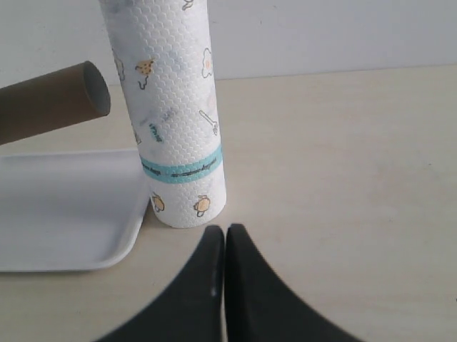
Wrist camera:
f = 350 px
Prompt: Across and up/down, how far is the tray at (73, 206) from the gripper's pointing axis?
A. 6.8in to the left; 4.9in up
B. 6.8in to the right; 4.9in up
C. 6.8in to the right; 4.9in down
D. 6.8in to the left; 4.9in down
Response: D. 6.8in to the left; 4.9in down

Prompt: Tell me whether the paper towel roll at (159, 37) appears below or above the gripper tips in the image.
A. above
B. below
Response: A. above

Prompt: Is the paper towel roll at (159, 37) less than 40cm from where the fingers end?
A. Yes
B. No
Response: A. Yes

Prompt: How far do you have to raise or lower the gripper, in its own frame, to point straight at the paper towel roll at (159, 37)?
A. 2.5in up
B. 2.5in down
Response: A. 2.5in up

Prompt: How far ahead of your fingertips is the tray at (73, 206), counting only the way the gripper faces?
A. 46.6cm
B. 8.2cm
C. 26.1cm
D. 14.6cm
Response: C. 26.1cm

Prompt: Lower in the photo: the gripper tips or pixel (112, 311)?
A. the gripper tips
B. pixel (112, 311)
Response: B. pixel (112, 311)

